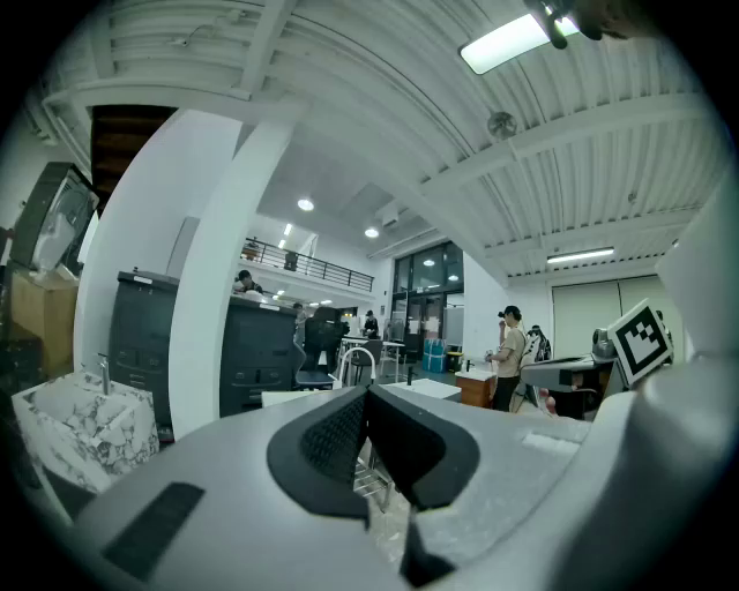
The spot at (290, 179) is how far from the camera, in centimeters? roughly 417.5 centimeters
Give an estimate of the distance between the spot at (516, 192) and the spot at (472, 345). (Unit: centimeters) roughly 388.9 centimeters
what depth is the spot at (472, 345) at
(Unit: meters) roughly 4.223 meters
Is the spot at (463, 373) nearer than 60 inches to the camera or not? no
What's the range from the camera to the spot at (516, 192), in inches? roughly 56.9 inches
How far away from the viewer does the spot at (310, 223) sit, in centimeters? roughly 589.4 centimeters
